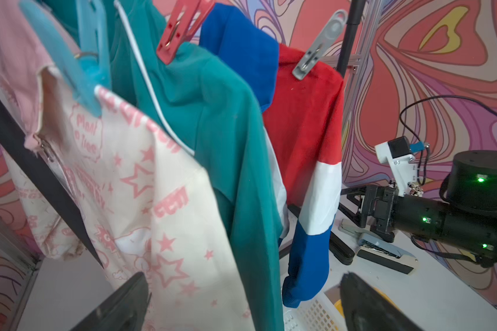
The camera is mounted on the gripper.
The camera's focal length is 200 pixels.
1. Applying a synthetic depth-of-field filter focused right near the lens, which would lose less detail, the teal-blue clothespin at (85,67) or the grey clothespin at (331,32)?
the teal-blue clothespin
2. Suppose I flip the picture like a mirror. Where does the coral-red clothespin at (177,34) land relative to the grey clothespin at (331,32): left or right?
right
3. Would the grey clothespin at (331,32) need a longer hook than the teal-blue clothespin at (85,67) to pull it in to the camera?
yes
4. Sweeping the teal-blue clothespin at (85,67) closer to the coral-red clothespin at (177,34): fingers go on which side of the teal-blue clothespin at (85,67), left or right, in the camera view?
left
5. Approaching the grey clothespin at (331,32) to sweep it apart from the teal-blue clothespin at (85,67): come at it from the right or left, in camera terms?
left
